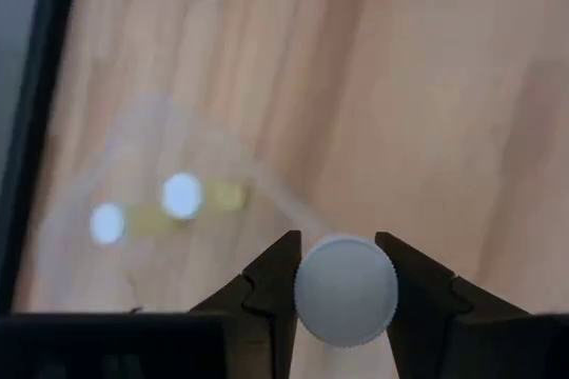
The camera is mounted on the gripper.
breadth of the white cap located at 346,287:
2.3cm.
